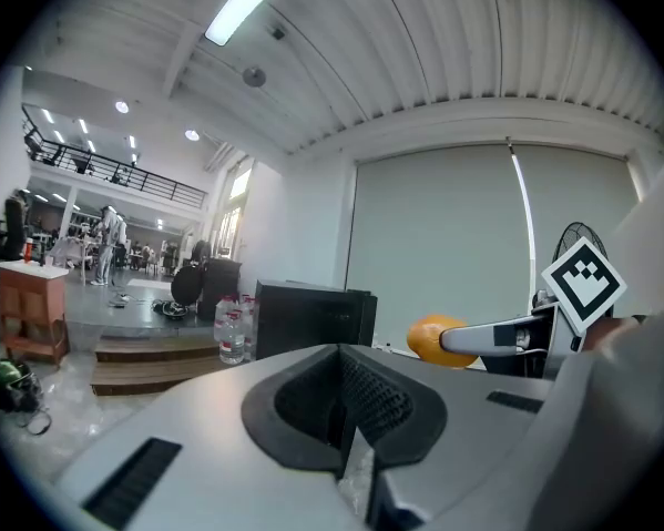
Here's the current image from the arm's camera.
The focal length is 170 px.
**is the camera less than 0.7 m away from pixel (435, 197)**
Nope

**distance camera the orange near (433, 337)**
0.17 m

**How far does pixel (349, 189) lie from the point of view of this shot?**
2.08 m

**distance from camera to pixel (338, 284)?**
1.93 m

**Can you tell how far pixel (297, 198) is from the camera?**
2.47 m

**Tell me the distance from the viewpoint to pixel (254, 141).**
2.12 m

**In terms of depth, which comes first from the camera: pixel (231, 218) or pixel (206, 293)?**
Pixel (206, 293)

